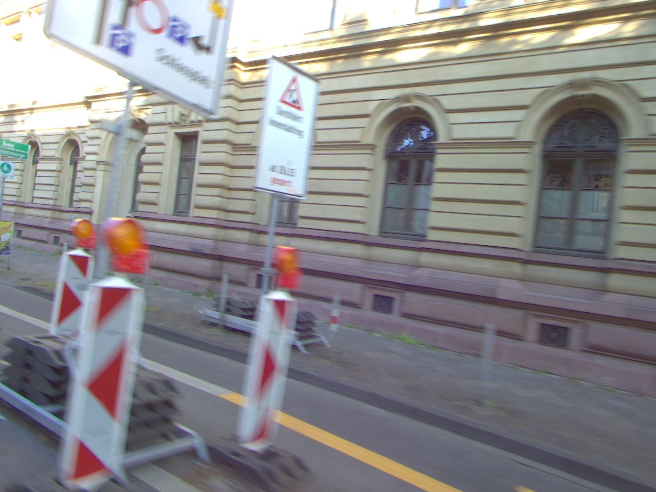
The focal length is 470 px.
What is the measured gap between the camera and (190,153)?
43.8ft

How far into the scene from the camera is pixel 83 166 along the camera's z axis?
16.6 metres

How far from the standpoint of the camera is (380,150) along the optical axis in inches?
393

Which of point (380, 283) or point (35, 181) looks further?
point (35, 181)

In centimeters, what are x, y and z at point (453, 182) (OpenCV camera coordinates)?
(233, -114, 874)

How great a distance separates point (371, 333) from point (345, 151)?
148 inches

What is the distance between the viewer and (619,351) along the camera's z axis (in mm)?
6927

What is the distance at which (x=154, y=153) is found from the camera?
13093 millimetres

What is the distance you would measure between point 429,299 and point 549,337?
6.77 ft

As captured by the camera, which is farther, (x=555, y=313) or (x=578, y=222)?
(x=578, y=222)

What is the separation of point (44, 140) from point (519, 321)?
63.0 feet

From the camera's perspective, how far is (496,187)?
8.24 meters

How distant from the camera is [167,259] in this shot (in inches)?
478

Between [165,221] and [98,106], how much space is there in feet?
22.6

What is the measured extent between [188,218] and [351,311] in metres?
5.72

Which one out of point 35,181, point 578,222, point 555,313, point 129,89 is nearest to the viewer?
point 129,89

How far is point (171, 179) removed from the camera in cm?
1287

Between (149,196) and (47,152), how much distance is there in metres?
8.98

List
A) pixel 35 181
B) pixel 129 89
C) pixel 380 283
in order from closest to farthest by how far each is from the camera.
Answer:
pixel 129 89, pixel 380 283, pixel 35 181

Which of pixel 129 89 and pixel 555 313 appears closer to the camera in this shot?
pixel 129 89

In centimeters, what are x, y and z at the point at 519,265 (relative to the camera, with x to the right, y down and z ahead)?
(326, 32, 795)

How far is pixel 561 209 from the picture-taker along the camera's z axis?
8.25 metres

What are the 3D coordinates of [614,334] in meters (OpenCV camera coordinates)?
(4.30, 1.28, 7.01)
